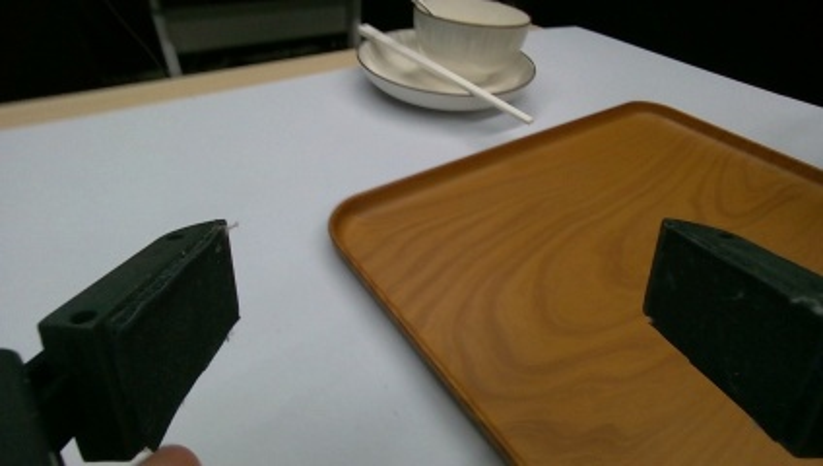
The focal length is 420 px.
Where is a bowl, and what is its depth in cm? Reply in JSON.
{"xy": [470, 32], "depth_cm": 37.5}
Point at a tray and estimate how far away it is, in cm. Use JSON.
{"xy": [495, 247], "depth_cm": 26.0}
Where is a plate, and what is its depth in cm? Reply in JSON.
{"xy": [387, 61], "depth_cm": 45.1}
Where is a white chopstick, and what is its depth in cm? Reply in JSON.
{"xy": [369, 33], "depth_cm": 43.8}
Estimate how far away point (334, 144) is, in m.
0.34
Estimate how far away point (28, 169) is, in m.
0.28
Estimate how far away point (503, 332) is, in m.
0.21
